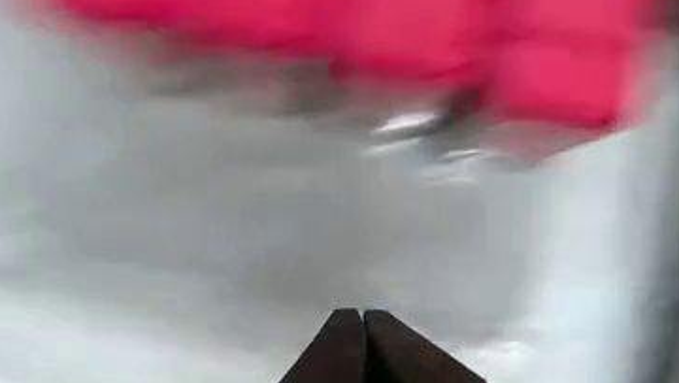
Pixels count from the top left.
Give an estimate of the distance between the surface at x=502, y=42 and the surface at x=621, y=148. Reply in plain English.
Somewhere around 0.114 m.
Give an estimate of the distance between the surface at x=414, y=127 and the surface at x=447, y=374. Reply in plain English.
Somewhere around 0.203 m.
Give an estimate of the distance between the surface at x=180, y=153 and the surface at x=661, y=325. Reply in plain English.
Somewhere around 0.222 m.
Determine whether the surface at x=447, y=374 is positioned farther from the camera than the surface at x=621, y=148.
no
Find the distance between the surface at x=634, y=202 and the camera. Reply in plain English.
0.273 m.
What's the camera depth reading for the surface at x=502, y=42? Reply in plain English.
That's 0.192 m.
Distance of the surface at x=180, y=153 from the lens? Reply in plain English.
Somewhere near 0.268 m.
distance from camera to the surface at x=661, y=325? Reply in plain English.
Roughly 0.267 m.
